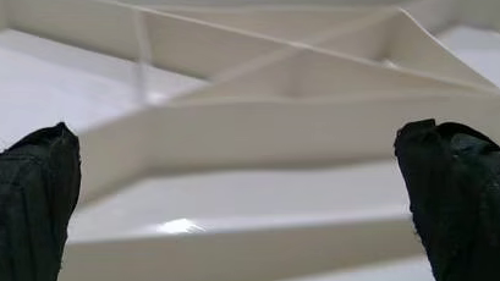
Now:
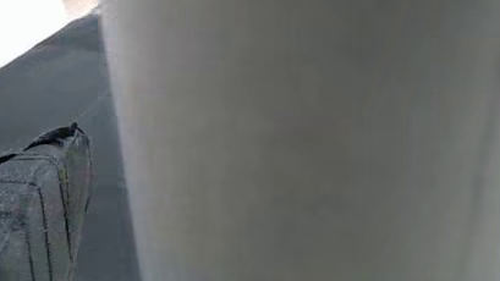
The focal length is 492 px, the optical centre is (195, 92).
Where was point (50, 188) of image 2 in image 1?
on the gripper
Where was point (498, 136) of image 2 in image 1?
out of view
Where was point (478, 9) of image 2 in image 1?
out of view
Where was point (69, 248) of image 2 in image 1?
on the gripper
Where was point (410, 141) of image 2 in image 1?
out of view
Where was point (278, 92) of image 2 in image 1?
out of view
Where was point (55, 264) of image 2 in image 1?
on the gripper
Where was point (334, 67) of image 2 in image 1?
out of view
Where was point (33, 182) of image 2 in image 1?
on the gripper
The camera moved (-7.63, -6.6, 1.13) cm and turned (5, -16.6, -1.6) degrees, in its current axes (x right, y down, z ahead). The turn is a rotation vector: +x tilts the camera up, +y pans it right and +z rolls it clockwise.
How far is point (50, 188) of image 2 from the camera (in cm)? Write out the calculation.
In image 1: it moves with the camera, so can't triangulate
Estimated depth ≈ 7.9 cm
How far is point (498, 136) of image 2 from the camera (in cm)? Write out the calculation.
In image 1: out of view, so can't triangulate
Estimated depth ≈ 4.0 cm
